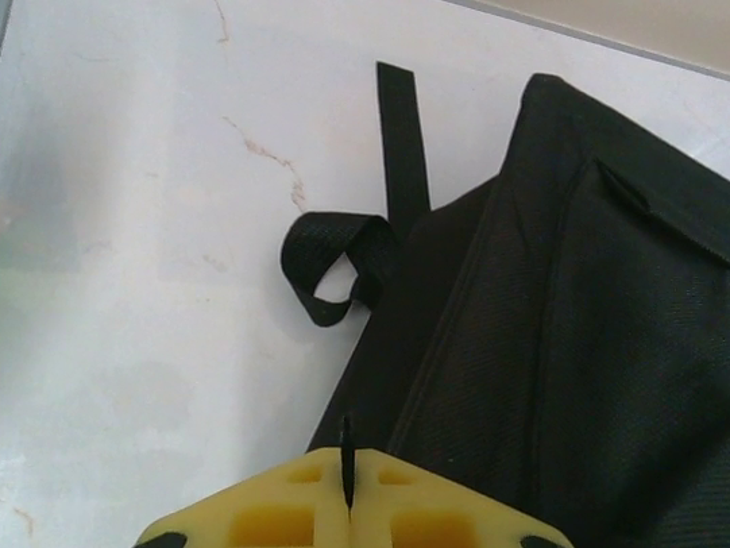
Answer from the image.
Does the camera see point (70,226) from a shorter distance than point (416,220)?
yes
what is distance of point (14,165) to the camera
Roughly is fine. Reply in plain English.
Estimated at 22 centimeters.
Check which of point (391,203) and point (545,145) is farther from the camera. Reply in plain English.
Point (391,203) is further away.
